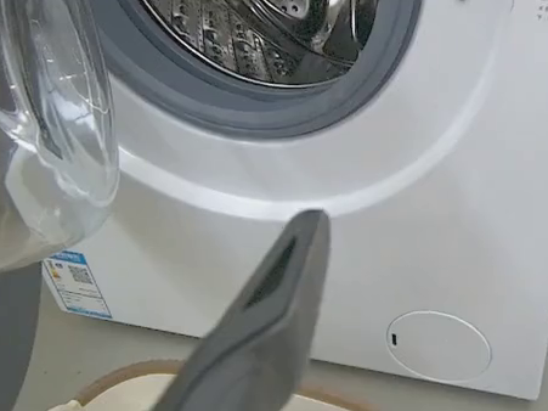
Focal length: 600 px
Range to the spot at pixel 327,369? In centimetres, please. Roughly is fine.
72
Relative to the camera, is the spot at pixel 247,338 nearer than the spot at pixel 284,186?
Yes.
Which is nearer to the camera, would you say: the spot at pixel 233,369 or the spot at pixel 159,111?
spot at pixel 233,369
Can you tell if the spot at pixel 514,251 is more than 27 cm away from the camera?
Yes.
